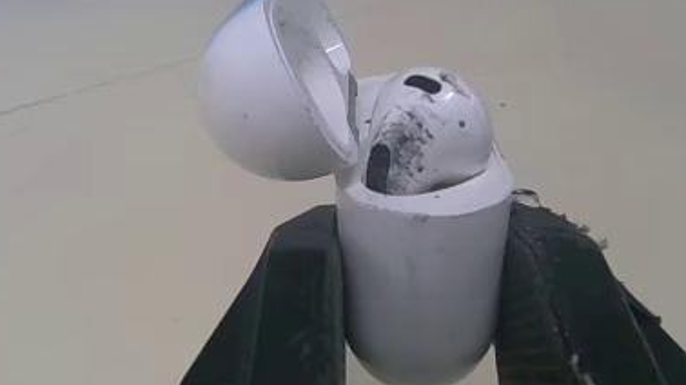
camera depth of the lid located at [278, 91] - 7cm
